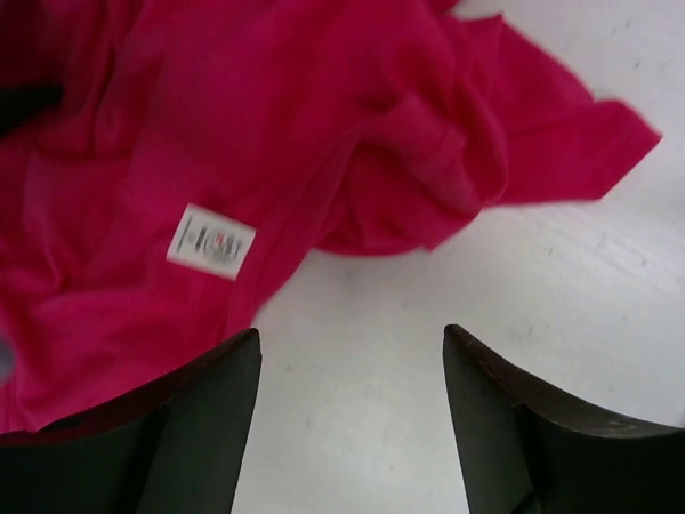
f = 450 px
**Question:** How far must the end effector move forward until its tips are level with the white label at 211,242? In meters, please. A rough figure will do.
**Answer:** The white label at 211,242 is 0.07 m ahead.

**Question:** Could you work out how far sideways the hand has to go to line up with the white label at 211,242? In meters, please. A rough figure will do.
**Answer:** My estimate is 0.07 m to the left.

